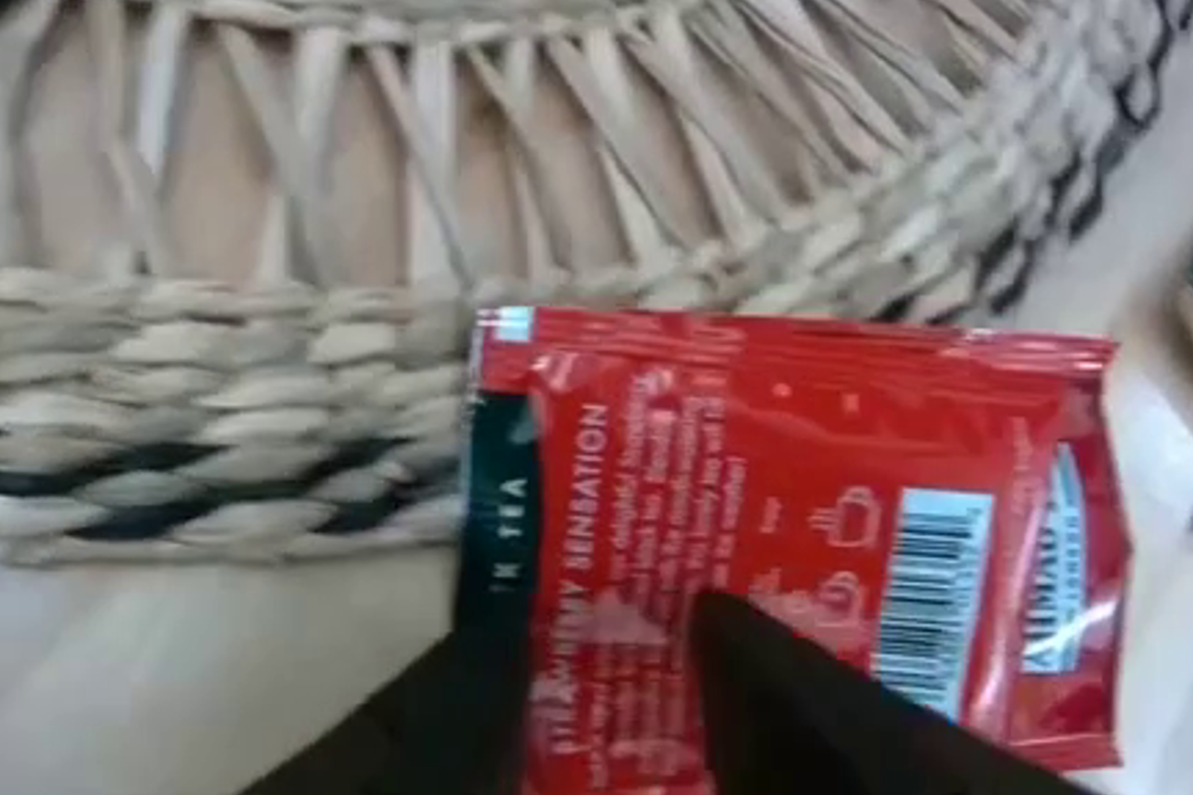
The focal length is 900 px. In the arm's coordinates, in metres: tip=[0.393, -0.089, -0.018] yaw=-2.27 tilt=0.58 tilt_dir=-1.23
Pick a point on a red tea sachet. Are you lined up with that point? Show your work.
Red tea sachet: at (832, 501)
Going straight down, the gripper lands at: (606, 635)
Offset right in the image ≈ 0.028 m
Offset up in the image ≈ 0.017 m
Image right, in the arm's axes = (cos(yaw), sin(yaw)) = (cos(-2.27), sin(-2.27)) = (-0.644, -0.765)
Image up, in the arm's axes = (-sin(yaw), cos(yaw)) = (0.765, -0.644)
Move = offset right × image right + offset up × image up = 0.028 × (-0.644, -0.765) + 0.017 × (0.765, -0.644) = (-0.005, -0.032) m
New position = tip + move = (0.393, -0.089) + (-0.005, -0.032) = (0.388, -0.121) m
Distance to move = √((-0.005)² + (-0.032)²) = 0.032 m
Lined up (within 0.02 m)? 0.032 ≥ 0.02, so no
